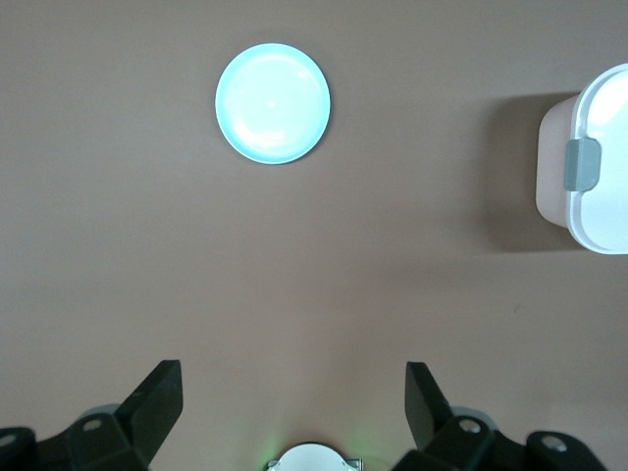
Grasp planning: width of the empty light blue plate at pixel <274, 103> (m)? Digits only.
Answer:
0.187
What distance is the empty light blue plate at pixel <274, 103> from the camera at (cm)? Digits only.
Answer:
61.8
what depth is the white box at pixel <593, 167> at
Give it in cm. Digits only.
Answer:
47.3
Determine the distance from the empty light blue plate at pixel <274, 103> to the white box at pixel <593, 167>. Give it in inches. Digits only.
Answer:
18.1
